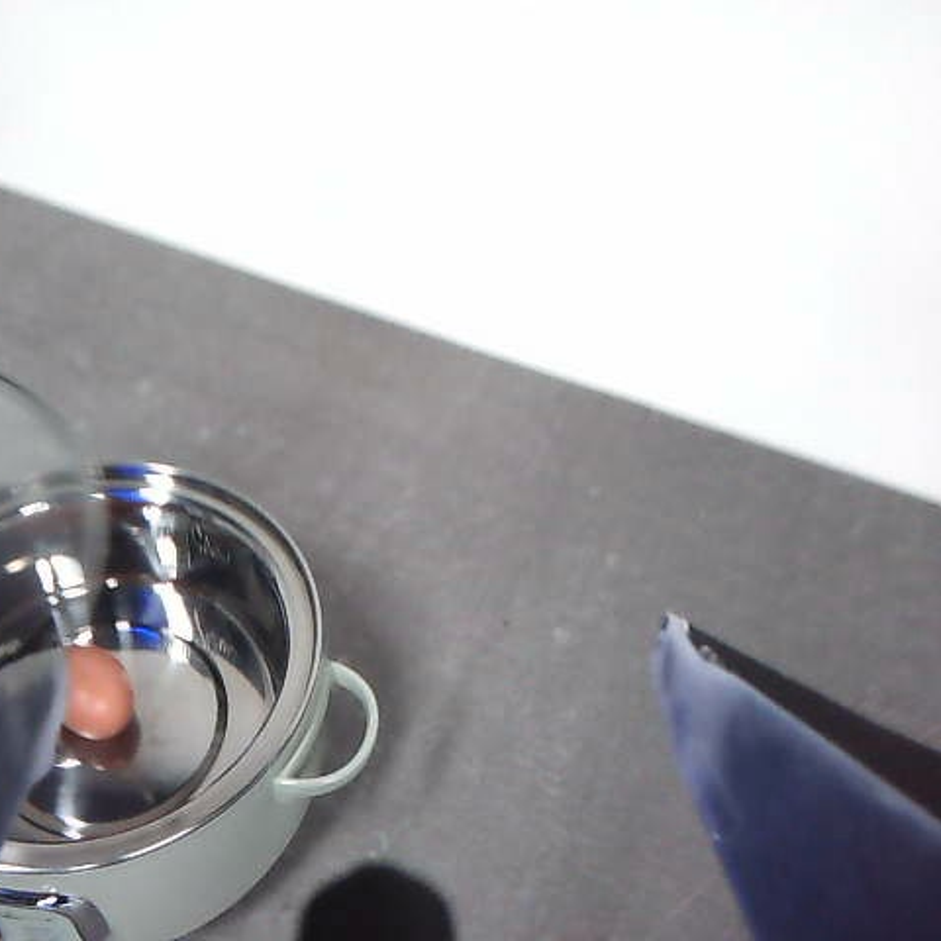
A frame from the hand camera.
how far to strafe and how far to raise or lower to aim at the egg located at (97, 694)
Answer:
139 millimeters left; 209 millimeters down.
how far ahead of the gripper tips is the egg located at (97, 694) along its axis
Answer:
278 millimeters.
